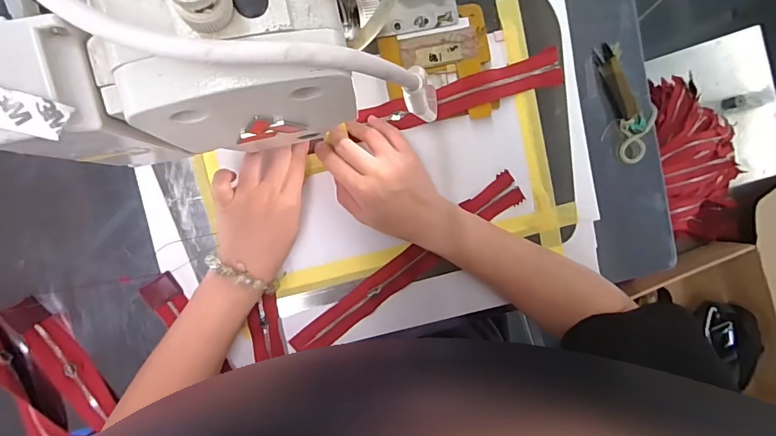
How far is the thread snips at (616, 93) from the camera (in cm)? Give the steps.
Edge pixels: (602, 42), (637, 133)
Actual size ~ 10.8 cm
Size in pixels = sqrt((637 - 602)**2 + (133 - 42)**2) = 97 px
Focal length ~ 410 px
Depth = focal length * actual size / size in pixels = 410 * 10.8 / 97 = 45.6 cm
